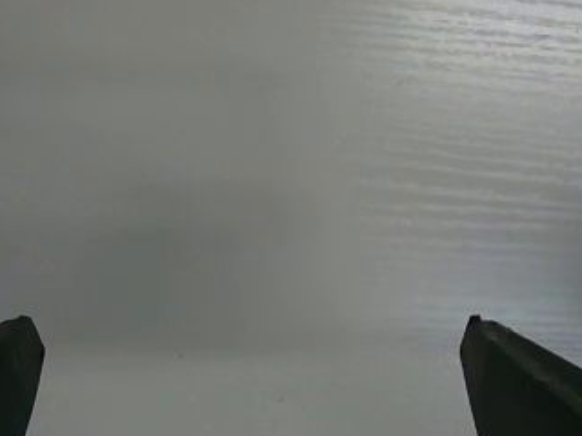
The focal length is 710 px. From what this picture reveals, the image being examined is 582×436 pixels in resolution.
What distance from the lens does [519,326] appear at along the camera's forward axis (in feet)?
0.84

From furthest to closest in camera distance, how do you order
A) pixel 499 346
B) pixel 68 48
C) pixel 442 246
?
pixel 442 246 > pixel 68 48 > pixel 499 346

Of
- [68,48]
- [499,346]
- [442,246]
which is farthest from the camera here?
[442,246]

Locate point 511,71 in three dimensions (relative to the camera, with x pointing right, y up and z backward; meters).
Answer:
(0.071, 0.047, -0.232)

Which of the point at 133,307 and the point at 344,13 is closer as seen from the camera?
the point at 344,13

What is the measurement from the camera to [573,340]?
260 millimetres

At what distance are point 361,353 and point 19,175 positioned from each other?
0.13 metres

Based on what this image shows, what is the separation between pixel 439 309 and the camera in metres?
0.25

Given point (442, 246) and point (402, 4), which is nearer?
point (402, 4)

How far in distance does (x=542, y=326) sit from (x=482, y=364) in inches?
5.34

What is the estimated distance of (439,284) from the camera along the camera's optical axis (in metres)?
0.25

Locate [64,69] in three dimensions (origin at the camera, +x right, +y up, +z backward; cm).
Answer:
(-7.1, 4.7, -22.5)

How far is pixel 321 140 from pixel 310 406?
0.10m

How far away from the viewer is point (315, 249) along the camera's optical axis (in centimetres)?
24.6

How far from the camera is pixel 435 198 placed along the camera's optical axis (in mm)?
243

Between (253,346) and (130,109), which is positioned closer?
(130,109)

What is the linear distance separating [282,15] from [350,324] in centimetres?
10.8

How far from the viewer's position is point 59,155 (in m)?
0.23

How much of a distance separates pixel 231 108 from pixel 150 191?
3.9cm

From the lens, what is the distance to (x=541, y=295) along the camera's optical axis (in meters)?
0.26

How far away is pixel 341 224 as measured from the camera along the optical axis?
9.59 inches

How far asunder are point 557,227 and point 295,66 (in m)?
0.11

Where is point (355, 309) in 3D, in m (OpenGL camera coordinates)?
(0.023, -0.033, -0.253)
